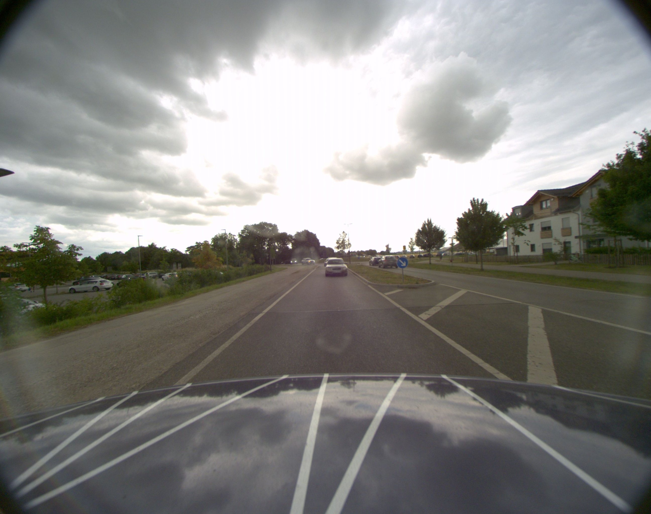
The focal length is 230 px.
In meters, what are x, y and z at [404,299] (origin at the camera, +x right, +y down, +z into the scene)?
(2.89, 1.46, 8.46)

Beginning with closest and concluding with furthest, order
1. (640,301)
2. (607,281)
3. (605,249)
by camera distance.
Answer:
(640,301) → (607,281) → (605,249)

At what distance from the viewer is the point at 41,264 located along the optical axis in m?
10.5

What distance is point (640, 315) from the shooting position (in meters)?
5.60

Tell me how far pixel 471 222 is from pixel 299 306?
67.3ft

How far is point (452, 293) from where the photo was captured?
9526mm

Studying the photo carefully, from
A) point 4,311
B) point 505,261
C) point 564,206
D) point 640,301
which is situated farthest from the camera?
point 505,261

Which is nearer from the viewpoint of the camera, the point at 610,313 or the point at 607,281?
the point at 610,313

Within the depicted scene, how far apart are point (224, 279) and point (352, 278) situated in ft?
46.1

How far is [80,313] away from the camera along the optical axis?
920 centimetres

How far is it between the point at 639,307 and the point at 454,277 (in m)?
9.36

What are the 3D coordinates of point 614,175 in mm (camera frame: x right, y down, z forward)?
(13509, -3929, 10737)

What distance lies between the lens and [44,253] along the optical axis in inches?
409

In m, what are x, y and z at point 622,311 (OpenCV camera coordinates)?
(7.85, 1.37, 6.07)

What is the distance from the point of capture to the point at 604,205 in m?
10.6

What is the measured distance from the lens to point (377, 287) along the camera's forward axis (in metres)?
11.4

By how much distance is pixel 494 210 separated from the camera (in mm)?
21646

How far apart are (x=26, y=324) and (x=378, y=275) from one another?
705 inches

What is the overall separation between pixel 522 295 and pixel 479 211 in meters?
16.3

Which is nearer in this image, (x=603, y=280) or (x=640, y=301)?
(x=640, y=301)

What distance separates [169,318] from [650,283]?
22643 mm

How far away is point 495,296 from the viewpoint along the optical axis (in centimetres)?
850

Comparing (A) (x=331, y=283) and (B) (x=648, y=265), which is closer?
(A) (x=331, y=283)
